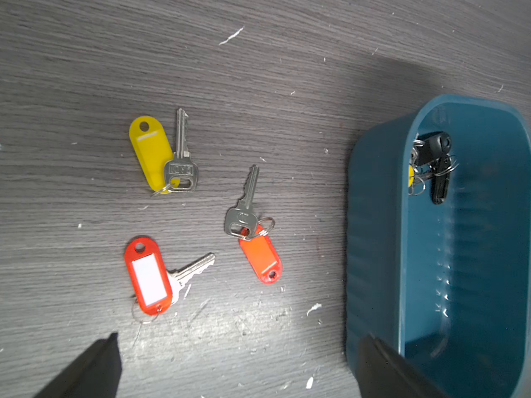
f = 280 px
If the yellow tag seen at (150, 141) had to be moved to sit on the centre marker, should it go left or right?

Right

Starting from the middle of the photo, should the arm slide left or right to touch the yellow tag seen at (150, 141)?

Left

